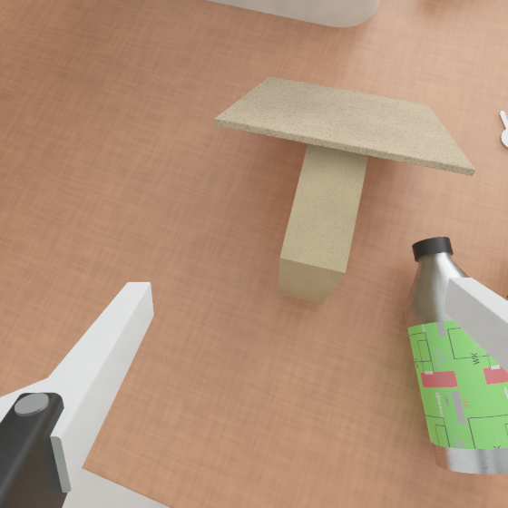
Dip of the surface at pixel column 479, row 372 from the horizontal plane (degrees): 2
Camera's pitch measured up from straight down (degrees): 17
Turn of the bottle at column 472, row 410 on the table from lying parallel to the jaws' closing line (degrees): 86
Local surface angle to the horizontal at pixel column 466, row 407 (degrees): 26
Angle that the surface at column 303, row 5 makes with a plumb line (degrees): 0
